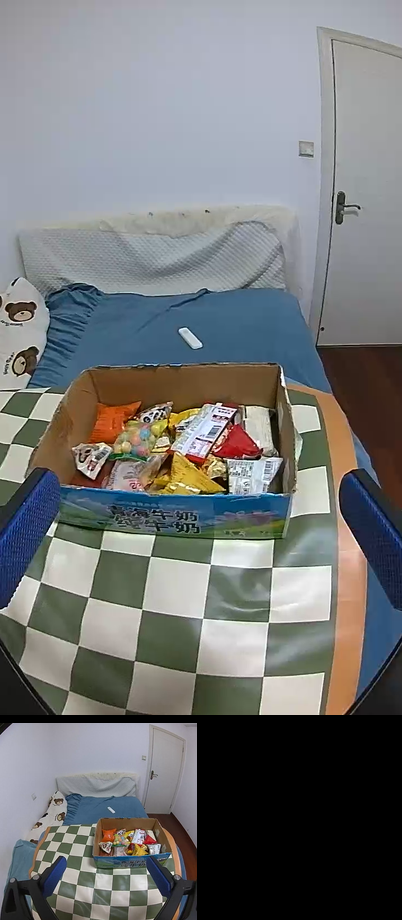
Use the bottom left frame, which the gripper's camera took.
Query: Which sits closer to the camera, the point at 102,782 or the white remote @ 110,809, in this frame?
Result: The white remote @ 110,809, by the look of it.
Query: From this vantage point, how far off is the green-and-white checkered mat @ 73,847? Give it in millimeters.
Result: 542 millimeters or so.
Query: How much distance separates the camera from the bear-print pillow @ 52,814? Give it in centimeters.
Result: Looks like 136.0 centimeters.
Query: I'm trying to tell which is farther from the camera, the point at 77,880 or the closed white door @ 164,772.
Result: The more distant is the closed white door @ 164,772.
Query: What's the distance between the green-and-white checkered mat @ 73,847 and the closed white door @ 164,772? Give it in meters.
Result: It's about 2.224 meters.
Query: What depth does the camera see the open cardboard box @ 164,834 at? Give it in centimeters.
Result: It's 41.6 centimeters away.
